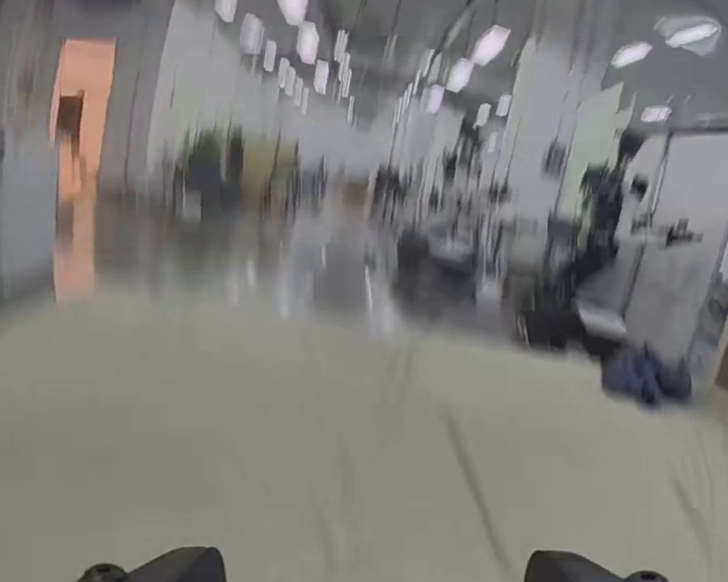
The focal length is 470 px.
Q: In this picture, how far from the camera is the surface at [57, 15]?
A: 5.73 meters
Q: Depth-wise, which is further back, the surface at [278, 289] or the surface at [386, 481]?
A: the surface at [278, 289]
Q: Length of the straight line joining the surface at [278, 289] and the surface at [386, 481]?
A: 2.94 meters
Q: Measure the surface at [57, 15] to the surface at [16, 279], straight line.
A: 6.43 meters
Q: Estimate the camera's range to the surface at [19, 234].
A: 2.21 meters
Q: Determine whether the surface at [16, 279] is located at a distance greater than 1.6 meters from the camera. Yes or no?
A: yes
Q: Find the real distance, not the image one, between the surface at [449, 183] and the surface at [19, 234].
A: 3.51 meters
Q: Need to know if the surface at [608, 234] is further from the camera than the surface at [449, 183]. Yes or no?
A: no
